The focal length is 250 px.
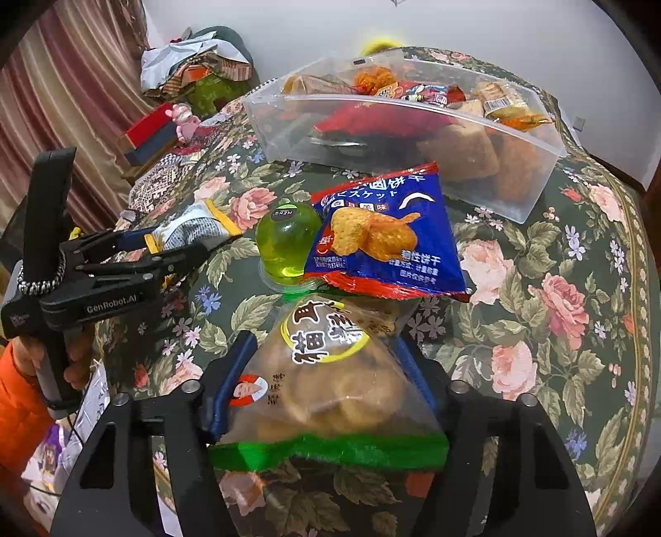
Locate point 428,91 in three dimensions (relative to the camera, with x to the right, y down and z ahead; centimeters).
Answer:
(7.6, -13.3, 13.9)

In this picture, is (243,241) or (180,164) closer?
(243,241)

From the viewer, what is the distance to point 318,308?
0.317 feet

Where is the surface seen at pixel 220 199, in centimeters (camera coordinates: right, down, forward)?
(-10.1, -7.4, 23.1)

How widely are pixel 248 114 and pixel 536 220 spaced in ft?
0.853

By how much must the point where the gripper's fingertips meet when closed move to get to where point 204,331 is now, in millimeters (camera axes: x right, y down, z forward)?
(-79, 1, 24)

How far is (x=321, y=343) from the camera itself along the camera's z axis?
85mm

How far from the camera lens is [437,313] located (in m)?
0.132

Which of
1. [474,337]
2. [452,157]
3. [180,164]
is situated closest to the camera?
[474,337]

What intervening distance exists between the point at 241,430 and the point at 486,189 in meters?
0.194

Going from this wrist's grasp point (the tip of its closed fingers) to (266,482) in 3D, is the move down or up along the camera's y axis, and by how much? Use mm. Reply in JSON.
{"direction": "down", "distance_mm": 67}

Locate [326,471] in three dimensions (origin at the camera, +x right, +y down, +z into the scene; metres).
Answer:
(0.001, 0.093, 0.095)

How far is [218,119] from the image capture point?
913 mm

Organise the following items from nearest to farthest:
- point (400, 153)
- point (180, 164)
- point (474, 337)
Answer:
point (474, 337) < point (400, 153) < point (180, 164)

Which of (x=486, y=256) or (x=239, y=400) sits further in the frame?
(x=486, y=256)

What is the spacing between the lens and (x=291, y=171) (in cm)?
23.3

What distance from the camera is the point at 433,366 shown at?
0.081 m

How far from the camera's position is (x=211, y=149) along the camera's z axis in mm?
403

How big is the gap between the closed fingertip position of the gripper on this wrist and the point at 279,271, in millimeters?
55

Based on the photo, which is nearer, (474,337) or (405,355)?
(405,355)

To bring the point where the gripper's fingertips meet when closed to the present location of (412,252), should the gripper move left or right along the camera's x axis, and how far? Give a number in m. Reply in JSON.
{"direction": "right", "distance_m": 0.038}

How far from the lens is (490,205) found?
0.155 m

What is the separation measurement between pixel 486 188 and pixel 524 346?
10.8cm

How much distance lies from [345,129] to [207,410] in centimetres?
19.3

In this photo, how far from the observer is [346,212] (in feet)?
0.397

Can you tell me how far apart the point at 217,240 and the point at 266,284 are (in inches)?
2.52

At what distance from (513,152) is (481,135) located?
2.3cm
